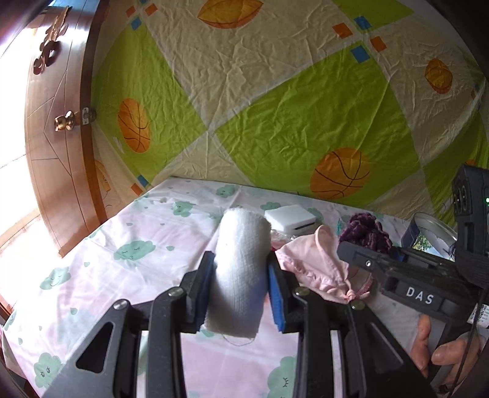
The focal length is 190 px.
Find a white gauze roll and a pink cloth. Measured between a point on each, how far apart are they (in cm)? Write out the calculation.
White gauze roll: pixel (240, 269), depth ≈ 9.5 cm
Pink cloth: pixel (318, 263), depth ≈ 20.3 cm
Difference in the image plane ≈ 10.0 cm
Depth difference = 20.3 - 9.5 = 10.8 cm
Distance = √(difference in the image plane² + depth difference²) = √(10.0² + 10.8²) = 14.7 cm
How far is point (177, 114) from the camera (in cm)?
38.5
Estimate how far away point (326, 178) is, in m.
0.39
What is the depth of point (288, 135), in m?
0.36
